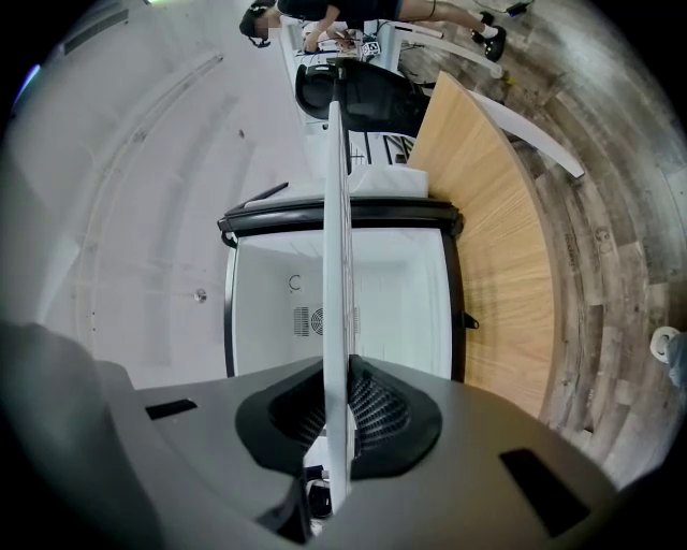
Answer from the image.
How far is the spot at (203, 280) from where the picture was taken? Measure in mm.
2190 millimetres

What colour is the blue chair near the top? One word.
Black

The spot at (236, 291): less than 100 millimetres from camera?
No

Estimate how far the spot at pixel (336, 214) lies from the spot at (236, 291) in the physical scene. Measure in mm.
282 millimetres

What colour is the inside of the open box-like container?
White

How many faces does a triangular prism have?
Five faces

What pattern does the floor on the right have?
Wood-grain planks

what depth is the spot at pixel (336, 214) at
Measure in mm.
97 millimetres

